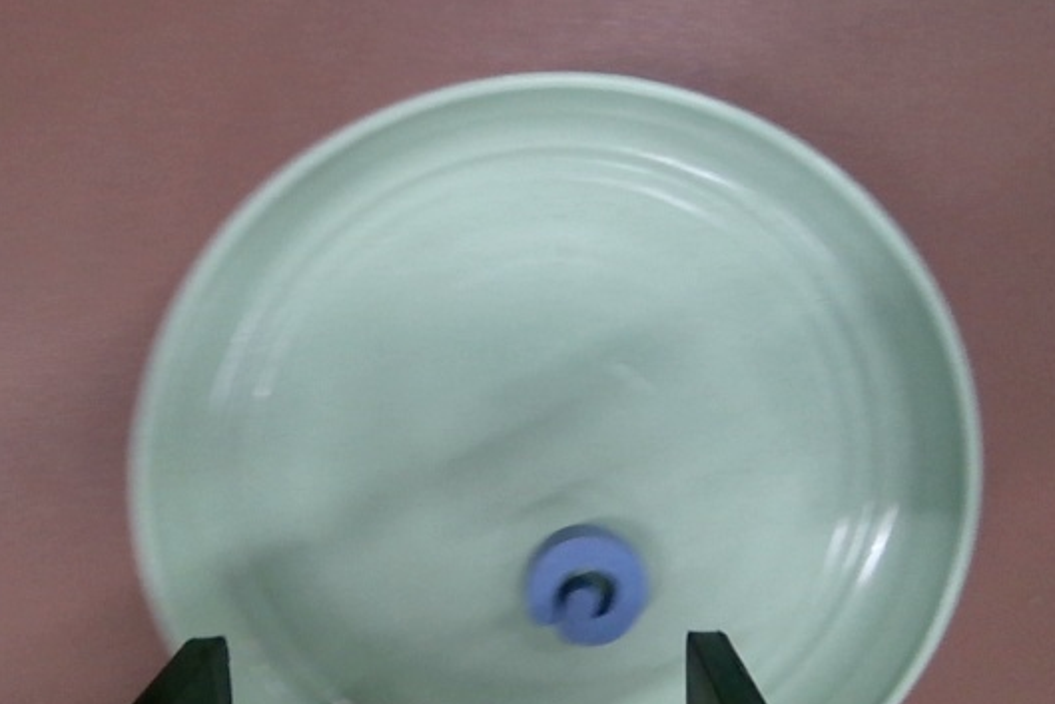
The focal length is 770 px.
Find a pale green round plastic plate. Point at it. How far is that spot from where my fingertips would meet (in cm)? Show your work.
Where the fingertips would meet: pixel (458, 647), depth ≈ 16.4 cm
Pale green round plastic plate: pixel (537, 304), depth ≈ 19.4 cm
Ahead = object depth − fingertip depth = 19.4 − 16.4 = 3.0 cm
Right of the fingertips ≈ 1.8 cm
Down from the fingertips ≈ -7.5 cm
Total distance = √(ahead² + right² + down²) = √(3.0² + 1.8² + (-7.5)²) = 8.3 cm
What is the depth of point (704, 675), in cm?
13.0
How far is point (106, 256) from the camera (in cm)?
19.4
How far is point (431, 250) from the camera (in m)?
0.19
